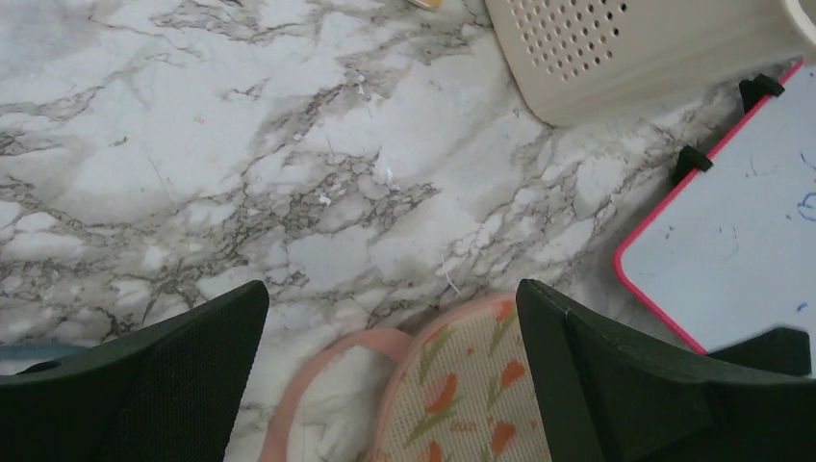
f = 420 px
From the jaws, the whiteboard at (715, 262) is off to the right as seen in the photo.
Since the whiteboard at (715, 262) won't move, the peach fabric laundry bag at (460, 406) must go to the right in the image to meet it.
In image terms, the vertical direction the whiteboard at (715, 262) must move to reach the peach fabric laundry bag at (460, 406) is down.
